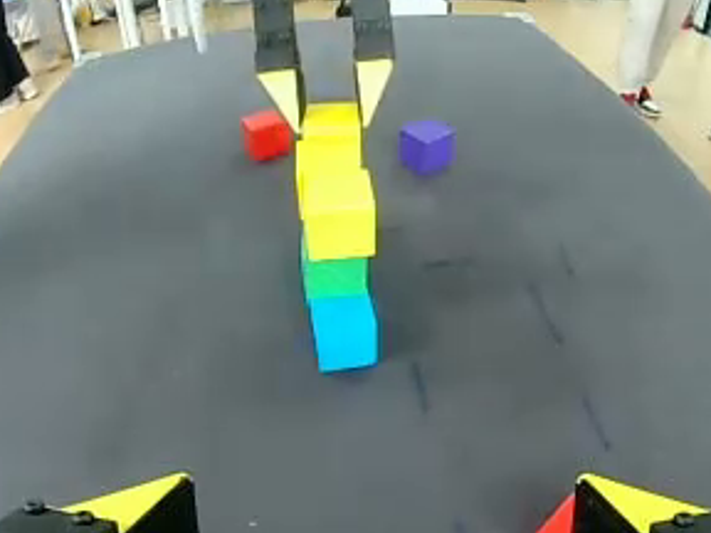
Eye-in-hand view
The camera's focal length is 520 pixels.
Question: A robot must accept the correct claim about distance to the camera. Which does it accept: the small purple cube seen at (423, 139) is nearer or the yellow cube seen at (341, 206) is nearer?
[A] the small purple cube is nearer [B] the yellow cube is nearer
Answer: [B] the yellow cube is nearer

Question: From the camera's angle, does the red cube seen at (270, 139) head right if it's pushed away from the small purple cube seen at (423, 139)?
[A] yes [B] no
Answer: [B] no

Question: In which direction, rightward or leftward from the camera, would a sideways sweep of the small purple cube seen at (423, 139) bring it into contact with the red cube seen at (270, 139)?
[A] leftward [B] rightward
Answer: [A] leftward

